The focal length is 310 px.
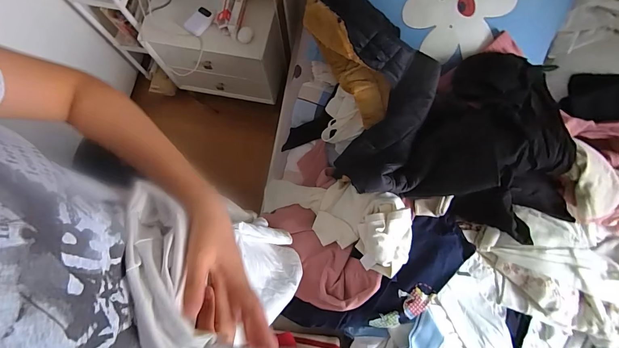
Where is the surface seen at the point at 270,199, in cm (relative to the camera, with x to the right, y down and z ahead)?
(-11.5, 7.5, 93.3)

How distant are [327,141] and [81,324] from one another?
29.89 inches

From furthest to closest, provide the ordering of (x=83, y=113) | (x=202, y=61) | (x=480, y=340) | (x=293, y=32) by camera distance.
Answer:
(x=293, y=32) > (x=202, y=61) > (x=480, y=340) > (x=83, y=113)

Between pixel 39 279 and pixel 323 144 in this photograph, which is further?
pixel 323 144

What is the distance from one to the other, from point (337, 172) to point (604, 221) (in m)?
0.714

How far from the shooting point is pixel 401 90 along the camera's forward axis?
2.465 feet

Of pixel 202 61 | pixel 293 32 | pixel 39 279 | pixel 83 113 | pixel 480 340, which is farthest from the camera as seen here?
pixel 293 32

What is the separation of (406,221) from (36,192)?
0.647 meters

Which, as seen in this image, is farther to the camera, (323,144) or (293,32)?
(293,32)

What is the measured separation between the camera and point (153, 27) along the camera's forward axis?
1.055m

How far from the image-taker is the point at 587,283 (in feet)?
2.363

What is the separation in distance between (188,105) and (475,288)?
130.7cm

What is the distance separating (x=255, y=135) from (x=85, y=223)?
4.090ft

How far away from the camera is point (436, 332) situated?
26.73 inches

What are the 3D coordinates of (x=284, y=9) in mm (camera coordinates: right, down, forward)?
(-94, -623, 1185)

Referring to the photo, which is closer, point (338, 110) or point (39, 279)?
point (39, 279)

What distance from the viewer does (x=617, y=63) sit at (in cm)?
85.9

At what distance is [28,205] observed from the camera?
7.36 inches

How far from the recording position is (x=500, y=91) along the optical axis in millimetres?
702

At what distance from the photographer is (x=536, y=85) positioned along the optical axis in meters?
0.720

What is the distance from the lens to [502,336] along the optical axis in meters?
0.722

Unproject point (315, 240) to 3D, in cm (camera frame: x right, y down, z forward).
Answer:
(1.5, 17.6, 83.0)

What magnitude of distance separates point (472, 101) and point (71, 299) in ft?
2.613
